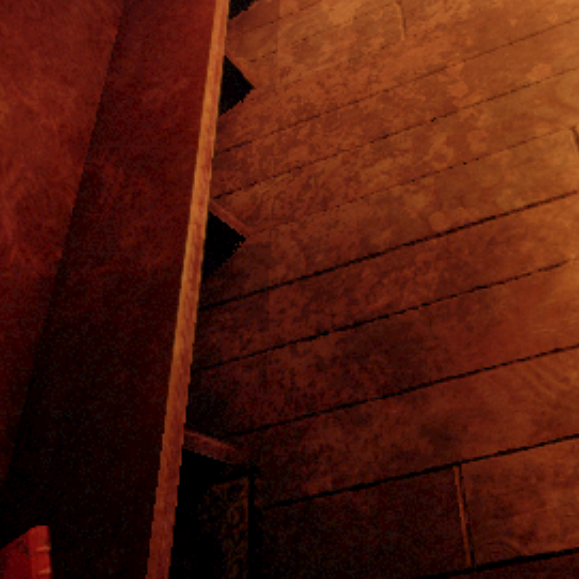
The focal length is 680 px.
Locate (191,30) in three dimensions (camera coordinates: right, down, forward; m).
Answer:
(-0.38, -1.02, 2.66)

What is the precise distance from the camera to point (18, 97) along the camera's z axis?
243 cm

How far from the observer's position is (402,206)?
2428 millimetres

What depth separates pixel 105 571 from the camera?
1.85m

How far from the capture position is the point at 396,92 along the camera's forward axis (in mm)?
2662

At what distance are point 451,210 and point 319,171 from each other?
0.63m

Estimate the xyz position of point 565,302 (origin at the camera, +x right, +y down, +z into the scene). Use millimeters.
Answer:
(821, 40, 1964)

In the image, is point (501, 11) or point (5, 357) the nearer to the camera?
point (5, 357)

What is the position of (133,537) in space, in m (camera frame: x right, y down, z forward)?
(-0.33, 0.54, 1.84)

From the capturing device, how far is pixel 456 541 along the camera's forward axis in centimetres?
192

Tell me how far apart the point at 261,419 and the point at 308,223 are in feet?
2.34

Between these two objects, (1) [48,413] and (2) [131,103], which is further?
(2) [131,103]

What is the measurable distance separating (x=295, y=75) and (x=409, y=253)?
1.16m

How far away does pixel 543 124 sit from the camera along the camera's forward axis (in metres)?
2.22

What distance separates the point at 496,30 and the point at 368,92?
589mm

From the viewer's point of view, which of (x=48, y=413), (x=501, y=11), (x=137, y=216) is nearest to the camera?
(x=48, y=413)

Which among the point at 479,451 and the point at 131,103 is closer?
the point at 479,451

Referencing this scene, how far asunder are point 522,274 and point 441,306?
281mm

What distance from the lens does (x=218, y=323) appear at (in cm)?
268

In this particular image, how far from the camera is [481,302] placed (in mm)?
2118

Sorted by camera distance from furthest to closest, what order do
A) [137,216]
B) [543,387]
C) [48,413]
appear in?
1. [137,216]
2. [48,413]
3. [543,387]

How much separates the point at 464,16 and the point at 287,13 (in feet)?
3.30

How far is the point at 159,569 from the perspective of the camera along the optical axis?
5.90 feet
